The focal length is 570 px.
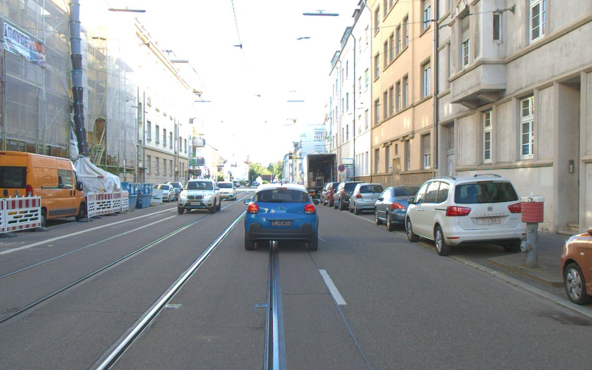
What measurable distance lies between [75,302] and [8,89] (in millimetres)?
21340

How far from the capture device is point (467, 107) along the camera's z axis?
71.5 feet

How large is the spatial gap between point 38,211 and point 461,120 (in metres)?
16.5

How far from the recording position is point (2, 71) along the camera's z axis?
71.6 feet

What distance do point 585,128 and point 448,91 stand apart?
37.3 ft

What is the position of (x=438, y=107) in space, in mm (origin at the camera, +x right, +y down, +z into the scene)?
(6650, -3459, 26901)

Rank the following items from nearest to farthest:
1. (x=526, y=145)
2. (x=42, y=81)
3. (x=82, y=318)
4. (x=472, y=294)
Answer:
(x=82, y=318)
(x=472, y=294)
(x=526, y=145)
(x=42, y=81)

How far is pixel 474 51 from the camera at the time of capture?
19.9 metres

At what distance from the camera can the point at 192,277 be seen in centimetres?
946

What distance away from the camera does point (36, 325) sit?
6188 mm

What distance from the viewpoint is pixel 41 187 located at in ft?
61.6

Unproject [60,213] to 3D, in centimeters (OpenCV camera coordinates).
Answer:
(-843, 97, 2049)

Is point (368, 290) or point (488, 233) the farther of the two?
point (488, 233)

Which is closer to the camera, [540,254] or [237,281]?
[237,281]

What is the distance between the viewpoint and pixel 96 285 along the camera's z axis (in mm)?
8663

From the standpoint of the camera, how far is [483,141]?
21.6 meters

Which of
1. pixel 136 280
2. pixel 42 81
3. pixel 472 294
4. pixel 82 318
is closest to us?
pixel 82 318

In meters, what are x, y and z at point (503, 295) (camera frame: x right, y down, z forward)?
(3.06, 1.56, 8.48)

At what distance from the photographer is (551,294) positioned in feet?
28.2

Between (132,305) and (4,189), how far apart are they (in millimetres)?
13073

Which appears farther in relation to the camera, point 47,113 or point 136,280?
point 47,113

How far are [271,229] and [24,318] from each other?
640cm

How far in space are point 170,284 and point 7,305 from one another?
234 centimetres
